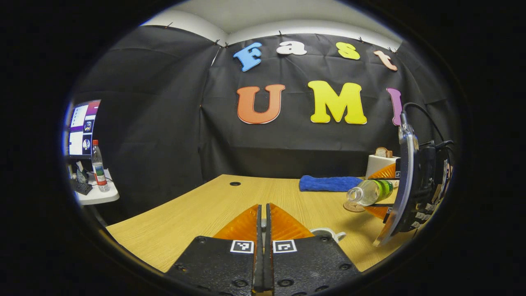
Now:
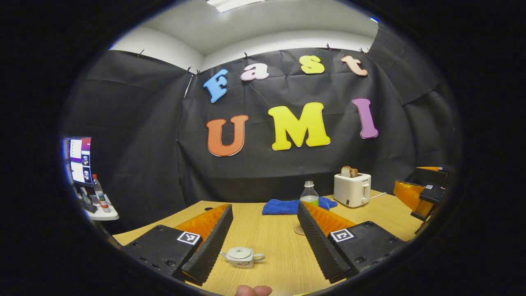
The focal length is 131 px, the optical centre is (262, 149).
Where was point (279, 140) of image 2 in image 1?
[318, 113]
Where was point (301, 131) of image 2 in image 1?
[340, 107]
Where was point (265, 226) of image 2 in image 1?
[311, 204]
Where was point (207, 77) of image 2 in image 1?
[238, 49]
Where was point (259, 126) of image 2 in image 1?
[297, 97]
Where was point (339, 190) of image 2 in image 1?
[375, 170]
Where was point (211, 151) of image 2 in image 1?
[241, 118]
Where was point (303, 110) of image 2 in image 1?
[343, 88]
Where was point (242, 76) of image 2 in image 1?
[278, 50]
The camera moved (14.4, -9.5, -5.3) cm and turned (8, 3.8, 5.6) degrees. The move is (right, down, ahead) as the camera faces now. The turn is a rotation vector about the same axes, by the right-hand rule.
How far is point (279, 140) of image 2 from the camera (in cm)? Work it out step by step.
Match in image 1: (318, 113)
Lens distortion: too large to triangulate
Depth ≈ 72.8 cm
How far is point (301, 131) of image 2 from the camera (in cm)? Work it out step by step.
Match in image 1: (340, 107)
Lens distortion: too large to triangulate
Depth ≈ 69.9 cm
